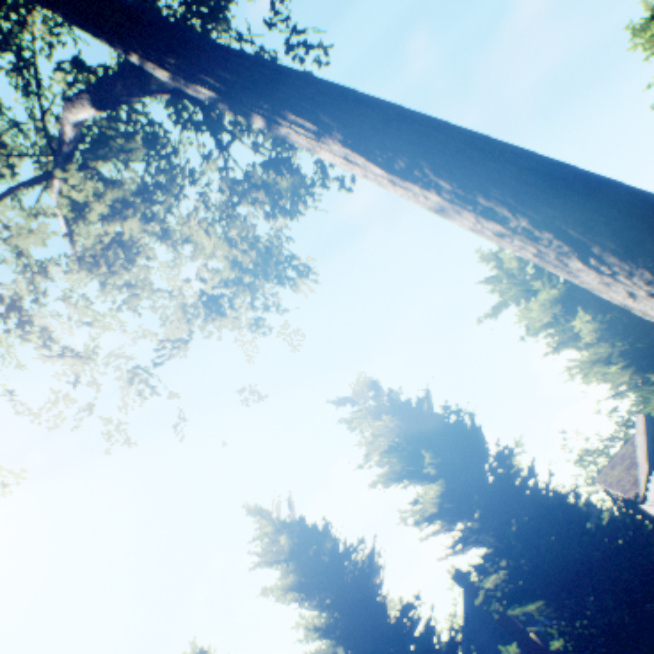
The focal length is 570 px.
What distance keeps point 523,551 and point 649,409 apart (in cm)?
523

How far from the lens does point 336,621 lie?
1477 cm

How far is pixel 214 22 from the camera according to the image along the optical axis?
8.81 metres

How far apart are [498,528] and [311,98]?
12.8 meters

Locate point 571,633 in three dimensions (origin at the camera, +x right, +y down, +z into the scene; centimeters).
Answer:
(520, 657, 1156)

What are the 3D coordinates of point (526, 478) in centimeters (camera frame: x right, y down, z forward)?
(534, 416, 1517)

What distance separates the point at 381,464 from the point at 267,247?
8.34 m

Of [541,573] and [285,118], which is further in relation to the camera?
[541,573]

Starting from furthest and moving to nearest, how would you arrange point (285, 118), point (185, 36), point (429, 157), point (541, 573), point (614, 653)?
point (541, 573) → point (614, 653) → point (185, 36) → point (285, 118) → point (429, 157)

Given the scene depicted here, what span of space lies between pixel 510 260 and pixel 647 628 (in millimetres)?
11378

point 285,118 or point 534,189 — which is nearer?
point 534,189

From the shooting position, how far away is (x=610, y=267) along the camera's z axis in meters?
3.30

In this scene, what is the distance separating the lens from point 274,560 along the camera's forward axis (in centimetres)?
1699

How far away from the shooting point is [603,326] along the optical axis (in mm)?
16776

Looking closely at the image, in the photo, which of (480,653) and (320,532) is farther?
(480,653)

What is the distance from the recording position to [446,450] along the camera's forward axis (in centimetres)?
1504

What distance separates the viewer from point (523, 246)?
3.67m

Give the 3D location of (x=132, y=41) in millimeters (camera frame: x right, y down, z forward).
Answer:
(-1909, -2692, 5916)

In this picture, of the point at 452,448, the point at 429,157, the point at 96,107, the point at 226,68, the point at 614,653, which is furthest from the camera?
the point at 452,448

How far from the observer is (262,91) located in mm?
4964

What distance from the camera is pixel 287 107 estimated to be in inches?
189

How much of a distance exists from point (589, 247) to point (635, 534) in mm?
11774

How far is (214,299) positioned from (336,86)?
917 centimetres
